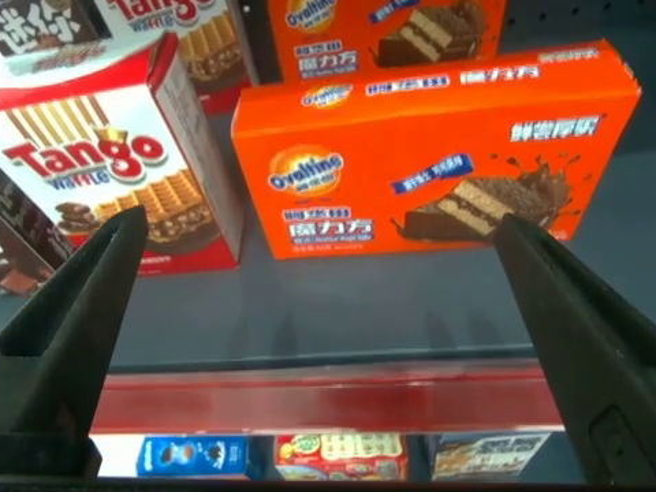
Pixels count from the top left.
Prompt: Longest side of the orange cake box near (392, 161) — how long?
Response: 170 mm

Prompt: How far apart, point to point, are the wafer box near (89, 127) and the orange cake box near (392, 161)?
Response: 140 mm

